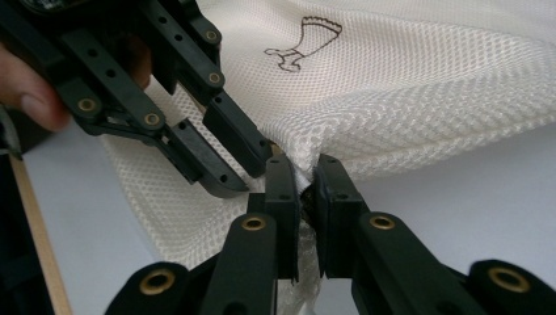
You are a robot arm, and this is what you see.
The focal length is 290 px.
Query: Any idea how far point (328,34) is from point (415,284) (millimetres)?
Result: roughly 260mm
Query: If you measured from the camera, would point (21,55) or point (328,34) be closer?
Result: Point (21,55) sits closer.
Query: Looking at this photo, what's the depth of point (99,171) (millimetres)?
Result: The depth is 208mm.
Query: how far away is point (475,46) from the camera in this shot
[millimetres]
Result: 190mm.
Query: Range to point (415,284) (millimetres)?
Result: Maybe 49mm.
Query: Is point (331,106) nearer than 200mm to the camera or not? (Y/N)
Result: Y.
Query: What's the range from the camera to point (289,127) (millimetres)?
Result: Point (289,127) sits about 118mm away.
